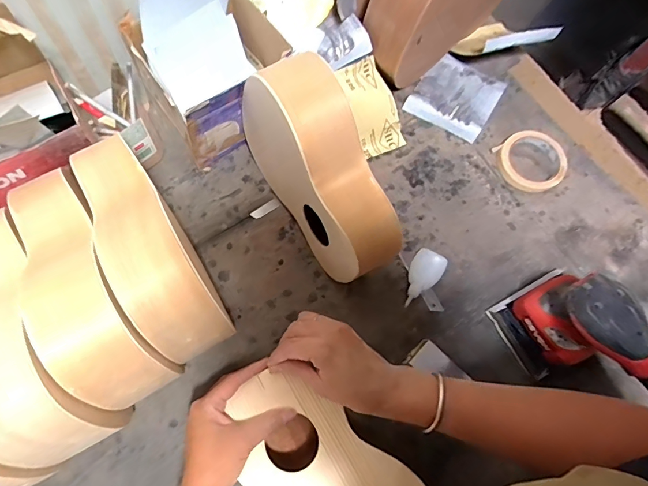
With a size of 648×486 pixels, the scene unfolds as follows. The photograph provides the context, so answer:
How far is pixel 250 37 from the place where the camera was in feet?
1.851

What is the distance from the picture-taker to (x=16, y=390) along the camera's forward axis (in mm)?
297

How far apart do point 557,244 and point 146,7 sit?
0.646 meters

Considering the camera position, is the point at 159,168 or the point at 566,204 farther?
the point at 566,204

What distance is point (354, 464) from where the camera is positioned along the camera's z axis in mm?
442

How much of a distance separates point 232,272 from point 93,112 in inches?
11.03

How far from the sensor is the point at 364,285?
571mm

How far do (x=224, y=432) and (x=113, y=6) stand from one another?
506mm

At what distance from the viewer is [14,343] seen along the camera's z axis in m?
0.305

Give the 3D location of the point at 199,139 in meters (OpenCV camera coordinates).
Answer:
(-0.168, -0.139, 0.530)

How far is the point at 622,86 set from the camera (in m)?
0.804

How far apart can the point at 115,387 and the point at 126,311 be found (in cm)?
8.5

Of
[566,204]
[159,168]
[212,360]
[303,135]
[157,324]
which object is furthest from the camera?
[566,204]

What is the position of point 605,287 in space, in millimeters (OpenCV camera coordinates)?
(309, 49, 481)

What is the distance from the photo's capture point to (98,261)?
0.339m

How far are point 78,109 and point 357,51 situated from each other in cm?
38.3

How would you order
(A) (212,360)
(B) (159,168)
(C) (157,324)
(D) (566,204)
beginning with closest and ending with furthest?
(C) (157,324) → (A) (212,360) → (B) (159,168) → (D) (566,204)

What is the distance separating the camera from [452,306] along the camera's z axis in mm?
583

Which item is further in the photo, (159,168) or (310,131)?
(159,168)

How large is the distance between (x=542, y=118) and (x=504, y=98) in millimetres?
68

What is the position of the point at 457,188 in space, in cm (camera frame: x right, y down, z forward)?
(20.0, -8.3, 63.7)

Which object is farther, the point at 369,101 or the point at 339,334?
the point at 369,101

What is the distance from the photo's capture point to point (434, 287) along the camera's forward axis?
584mm
